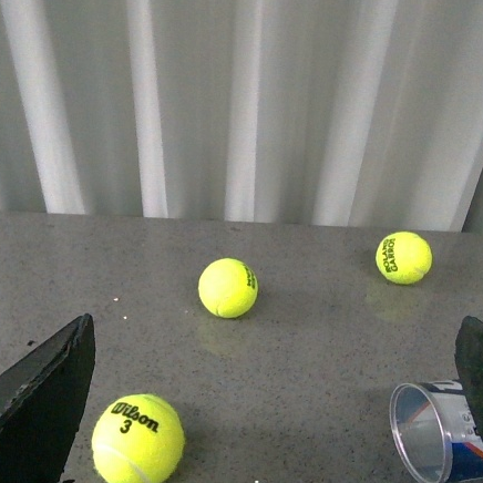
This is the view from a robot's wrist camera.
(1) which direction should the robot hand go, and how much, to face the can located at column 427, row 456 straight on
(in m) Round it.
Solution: 0.16m right, 0.28m down
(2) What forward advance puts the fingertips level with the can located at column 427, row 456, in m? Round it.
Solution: About 0.16m
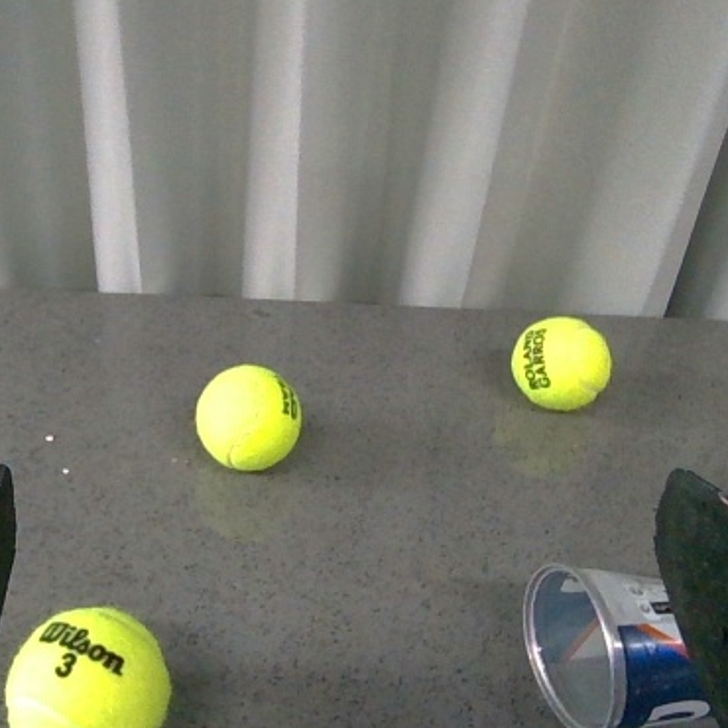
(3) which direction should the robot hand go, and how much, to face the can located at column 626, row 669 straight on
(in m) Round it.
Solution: 0.14m right, 0.21m down
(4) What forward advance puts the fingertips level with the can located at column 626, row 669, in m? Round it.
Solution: About 0.13m
